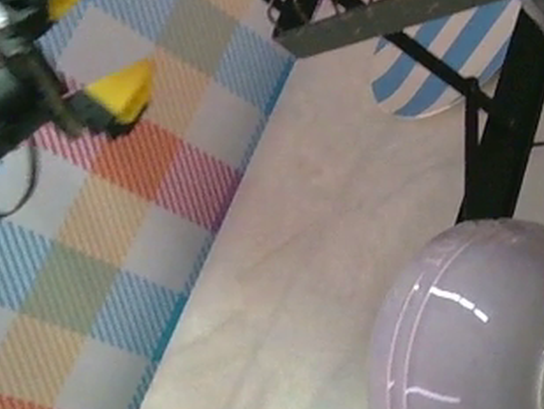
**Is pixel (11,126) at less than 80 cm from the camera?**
yes

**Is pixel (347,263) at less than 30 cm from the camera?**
no

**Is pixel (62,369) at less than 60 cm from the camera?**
no

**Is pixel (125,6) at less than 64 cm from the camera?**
no

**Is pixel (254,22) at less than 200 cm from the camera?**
yes

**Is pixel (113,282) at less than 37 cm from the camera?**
no

